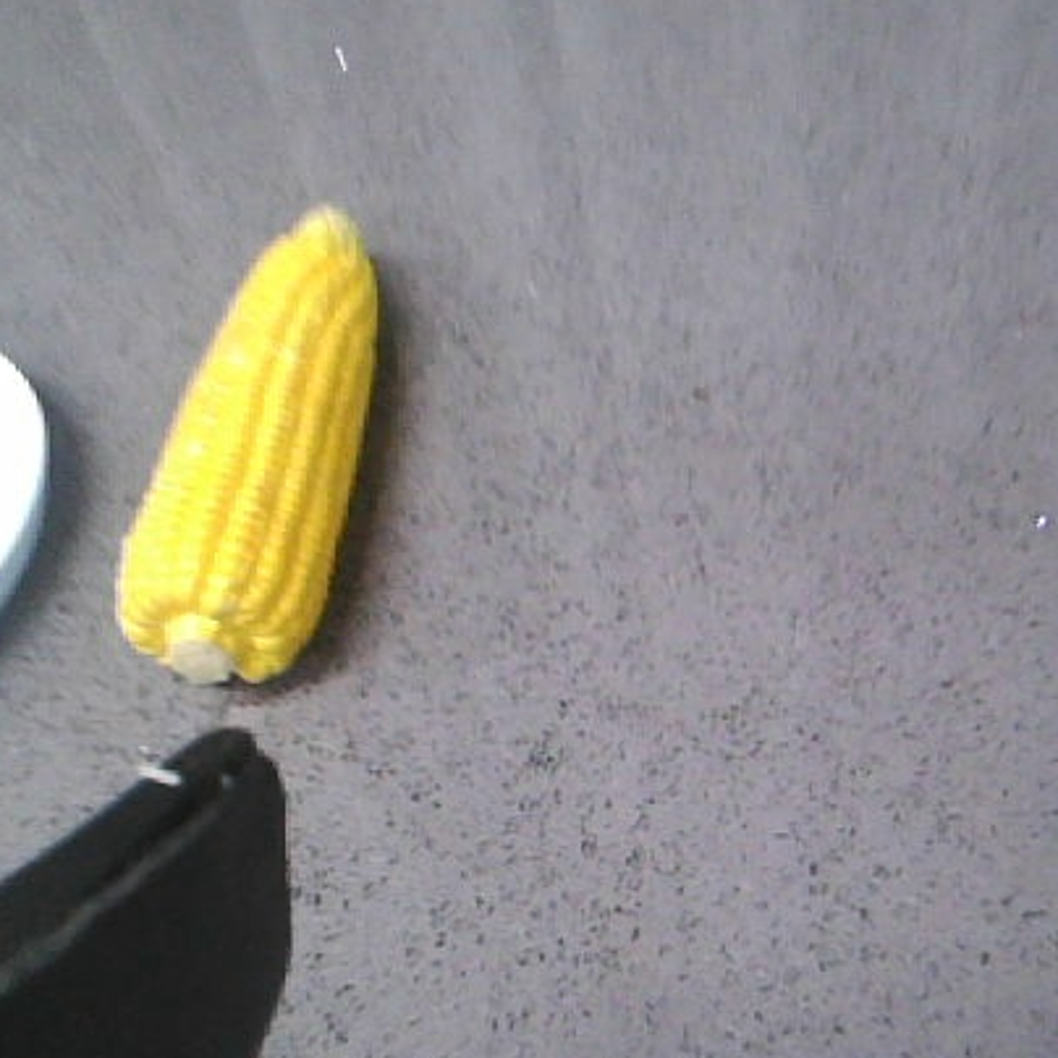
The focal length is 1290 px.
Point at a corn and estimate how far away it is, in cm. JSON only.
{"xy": [226, 561], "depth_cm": 31.5}
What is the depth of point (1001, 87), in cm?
51.2
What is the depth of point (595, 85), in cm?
53.5
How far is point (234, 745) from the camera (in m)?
0.110
